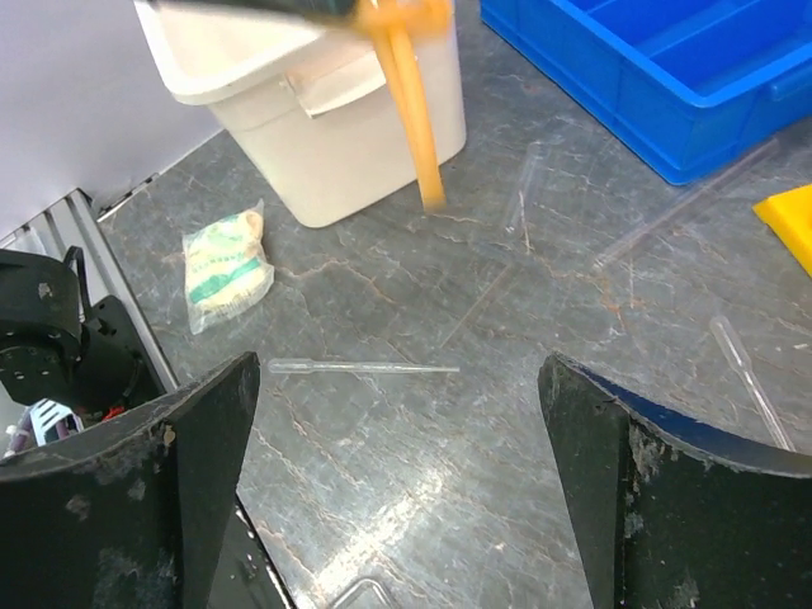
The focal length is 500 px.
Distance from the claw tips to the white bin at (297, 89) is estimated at 25.9 centimetres.
